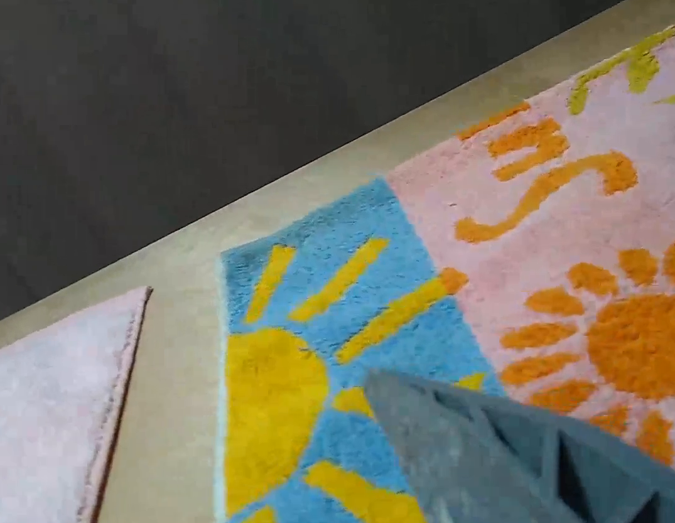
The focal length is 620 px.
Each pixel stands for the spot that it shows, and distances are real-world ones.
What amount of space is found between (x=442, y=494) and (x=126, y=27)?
3.082 feet

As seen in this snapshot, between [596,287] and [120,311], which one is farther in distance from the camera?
[120,311]

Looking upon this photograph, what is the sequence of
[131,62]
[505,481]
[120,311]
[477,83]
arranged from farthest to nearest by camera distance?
[131,62], [477,83], [120,311], [505,481]

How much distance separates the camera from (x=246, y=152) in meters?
1.008

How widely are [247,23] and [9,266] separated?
24.40 inches

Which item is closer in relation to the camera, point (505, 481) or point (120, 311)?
point (505, 481)

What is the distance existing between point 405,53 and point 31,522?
2.851 ft

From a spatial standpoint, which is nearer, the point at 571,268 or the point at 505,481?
the point at 505,481

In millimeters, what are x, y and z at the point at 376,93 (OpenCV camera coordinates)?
(70, -261, 986)

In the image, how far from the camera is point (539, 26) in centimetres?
96.4

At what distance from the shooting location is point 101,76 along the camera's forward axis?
912mm

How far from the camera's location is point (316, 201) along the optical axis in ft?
1.306

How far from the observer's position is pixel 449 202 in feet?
1.023

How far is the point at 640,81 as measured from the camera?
320 mm

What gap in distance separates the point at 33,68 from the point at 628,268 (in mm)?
931

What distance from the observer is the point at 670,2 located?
400 mm

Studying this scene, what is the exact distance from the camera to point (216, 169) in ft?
3.329

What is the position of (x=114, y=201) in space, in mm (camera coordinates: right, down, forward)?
(-376, -100, 1019)

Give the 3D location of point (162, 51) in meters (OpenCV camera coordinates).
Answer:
(-0.258, -0.328, 0.907)

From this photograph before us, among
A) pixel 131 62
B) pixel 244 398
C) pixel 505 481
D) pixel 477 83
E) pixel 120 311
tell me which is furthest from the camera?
pixel 131 62

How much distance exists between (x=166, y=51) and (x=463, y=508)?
0.934 m

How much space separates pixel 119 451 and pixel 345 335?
119 mm

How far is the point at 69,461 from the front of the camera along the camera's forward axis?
0.272 meters
